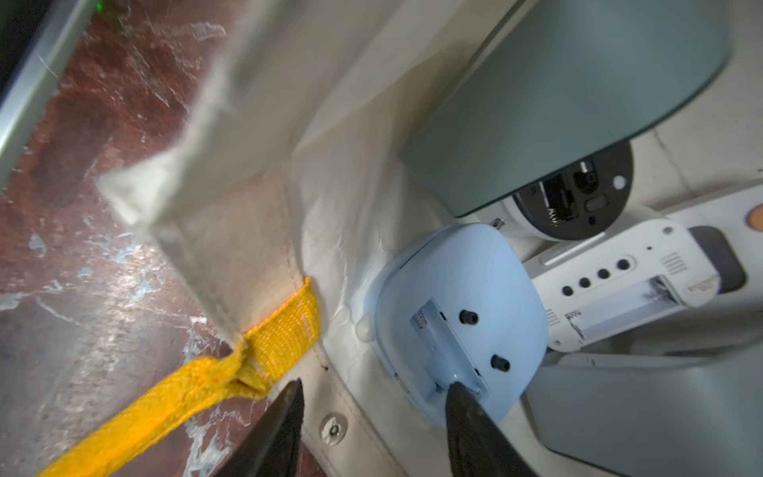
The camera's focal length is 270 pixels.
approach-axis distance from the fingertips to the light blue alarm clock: 45 mm
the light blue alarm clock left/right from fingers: right by 40 mm
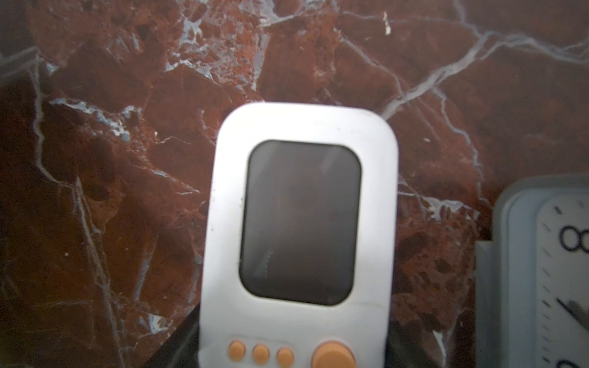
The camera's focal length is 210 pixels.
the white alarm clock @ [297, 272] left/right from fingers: right by 3 mm
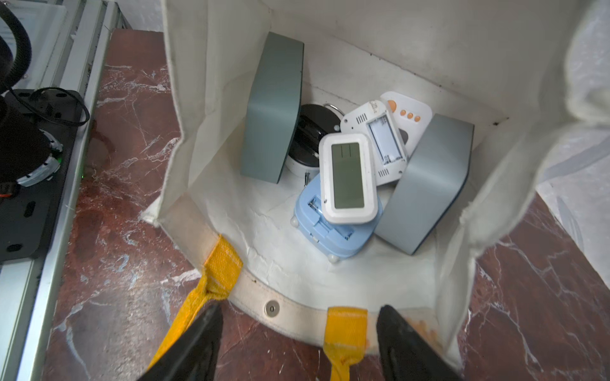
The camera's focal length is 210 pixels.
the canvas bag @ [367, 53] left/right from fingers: right by 73 mm
